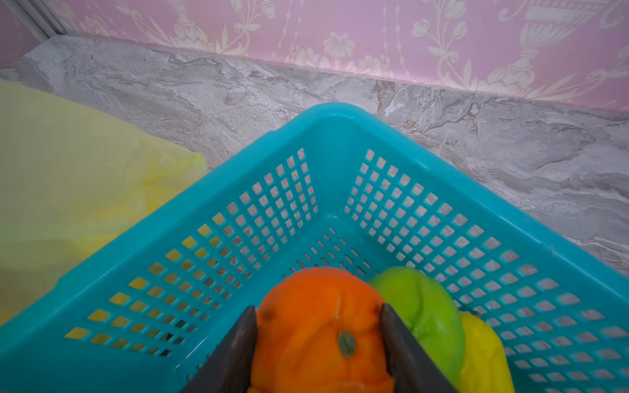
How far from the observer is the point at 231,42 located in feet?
1.329

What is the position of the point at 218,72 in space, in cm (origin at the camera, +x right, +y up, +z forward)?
(-16.5, 18.6, 37.1)

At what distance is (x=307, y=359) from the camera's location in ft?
0.231

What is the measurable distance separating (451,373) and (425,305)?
33mm

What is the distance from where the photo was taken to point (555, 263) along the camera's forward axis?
0.391 ft

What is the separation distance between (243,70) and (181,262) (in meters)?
0.335

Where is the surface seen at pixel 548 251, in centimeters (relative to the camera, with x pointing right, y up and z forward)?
(12.6, -3.1, 12.0)

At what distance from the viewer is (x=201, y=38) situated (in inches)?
16.22

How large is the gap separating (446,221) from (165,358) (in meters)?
0.224

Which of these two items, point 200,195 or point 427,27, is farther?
point 427,27

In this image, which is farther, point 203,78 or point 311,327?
point 203,78

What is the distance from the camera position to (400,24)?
32.4 cm

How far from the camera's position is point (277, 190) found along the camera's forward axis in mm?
180

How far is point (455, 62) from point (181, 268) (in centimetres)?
43.7

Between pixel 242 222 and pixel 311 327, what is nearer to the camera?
pixel 311 327

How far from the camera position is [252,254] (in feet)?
0.612

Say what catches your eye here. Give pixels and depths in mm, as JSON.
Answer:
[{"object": "round orange fruit", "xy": [317, 340], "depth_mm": 74}]

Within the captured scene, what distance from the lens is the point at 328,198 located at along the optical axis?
0.223 meters
